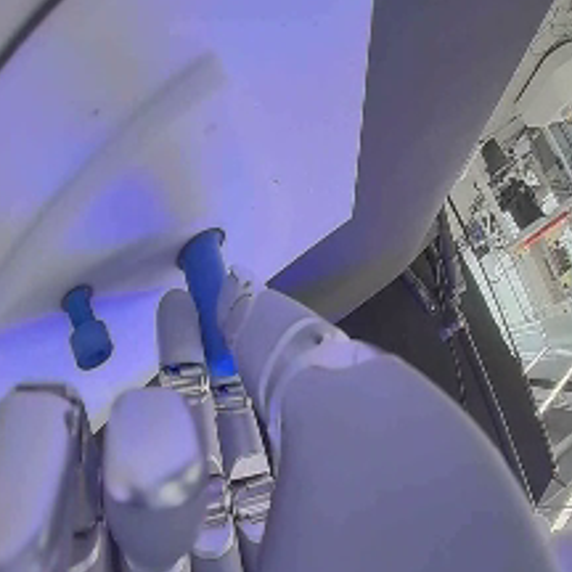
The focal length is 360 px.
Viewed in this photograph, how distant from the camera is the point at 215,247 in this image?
0.458 ft

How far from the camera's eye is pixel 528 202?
265.4cm

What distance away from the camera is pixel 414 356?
63.6 cm

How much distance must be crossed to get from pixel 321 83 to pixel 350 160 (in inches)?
2.54

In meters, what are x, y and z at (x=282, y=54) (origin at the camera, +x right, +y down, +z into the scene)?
(-0.002, -0.056, 0.103)

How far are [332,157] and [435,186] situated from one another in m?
0.186

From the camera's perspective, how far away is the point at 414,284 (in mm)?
676

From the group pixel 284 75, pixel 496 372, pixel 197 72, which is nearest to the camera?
pixel 197 72

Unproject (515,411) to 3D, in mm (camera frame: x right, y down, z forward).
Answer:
(926, 358, 1209)

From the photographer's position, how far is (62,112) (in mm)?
72

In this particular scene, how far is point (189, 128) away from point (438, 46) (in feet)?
0.369

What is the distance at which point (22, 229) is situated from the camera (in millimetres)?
82

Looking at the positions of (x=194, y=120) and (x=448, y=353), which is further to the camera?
(x=448, y=353)

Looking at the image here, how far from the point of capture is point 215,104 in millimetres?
103

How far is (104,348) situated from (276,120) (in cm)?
8.4

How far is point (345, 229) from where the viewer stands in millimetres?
268

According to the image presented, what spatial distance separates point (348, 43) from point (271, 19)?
0.115ft

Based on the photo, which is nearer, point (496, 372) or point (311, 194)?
point (311, 194)

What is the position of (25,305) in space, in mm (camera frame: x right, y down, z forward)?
(-84, 0, 100)

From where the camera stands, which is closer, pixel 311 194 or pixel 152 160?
pixel 152 160

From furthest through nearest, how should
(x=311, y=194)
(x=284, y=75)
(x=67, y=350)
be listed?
(x=311, y=194) → (x=67, y=350) → (x=284, y=75)

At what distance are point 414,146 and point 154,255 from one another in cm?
16.7

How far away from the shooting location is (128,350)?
0.584 ft
